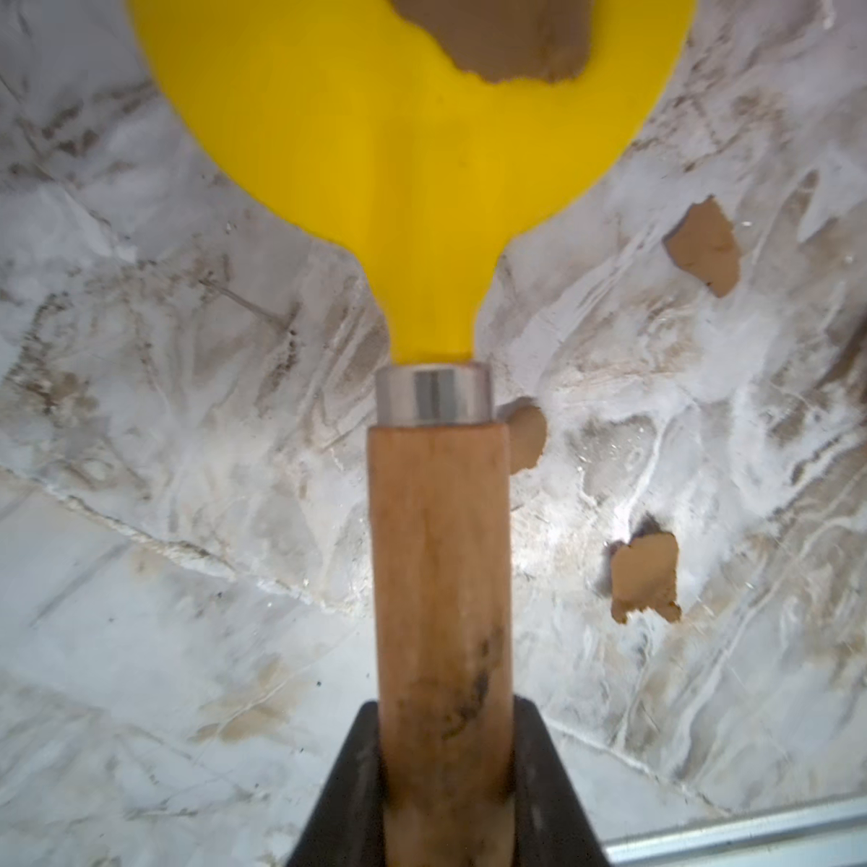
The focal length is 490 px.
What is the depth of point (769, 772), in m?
0.227
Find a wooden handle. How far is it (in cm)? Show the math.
Pixel: (437, 488)
Edges: (377, 648), (510, 644)
Size in the image = √((510 - 377)² + (648 - 644)²) = 133 px
True size ≈ 1.9 cm
Depth = focal length × true size / size in the image = 490 × 1.9 / 133 = 7.0 cm
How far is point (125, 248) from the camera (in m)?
0.166
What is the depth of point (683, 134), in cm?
16.2
